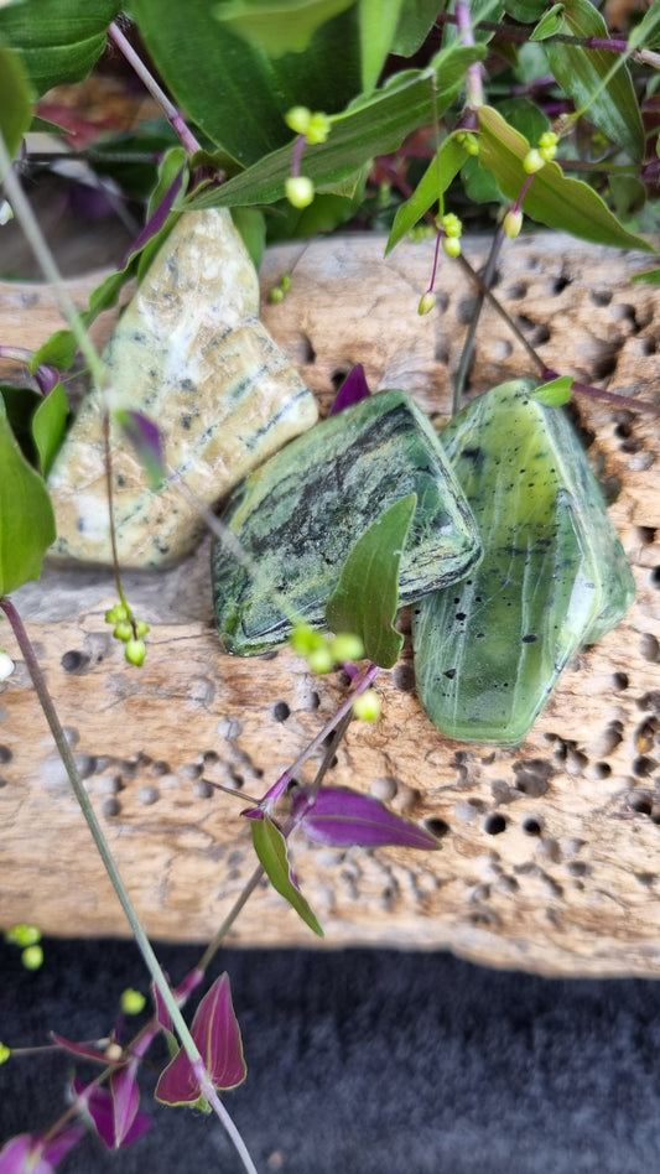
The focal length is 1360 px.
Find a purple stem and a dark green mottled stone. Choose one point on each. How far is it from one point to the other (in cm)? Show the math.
Purple stem: at (154, 89), depth ≈ 20.2 cm
Dark green mottled stone: at (519, 570), depth ≈ 21.1 cm
Gap in the image plane ≈ 9.0 cm
Depth gap = 21.1 − 20.2 = 0.9 cm
Total distance = √(gap in the image plane² + depth gap²) = √(9.0² + 0.9²) = 9.0 cm
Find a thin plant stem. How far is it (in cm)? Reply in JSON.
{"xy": [474, 318], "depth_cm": 23.0}
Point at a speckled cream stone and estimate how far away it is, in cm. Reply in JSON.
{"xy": [186, 396], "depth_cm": 22.3}
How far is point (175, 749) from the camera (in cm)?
23.5
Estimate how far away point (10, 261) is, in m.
0.29
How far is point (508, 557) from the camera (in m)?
0.21
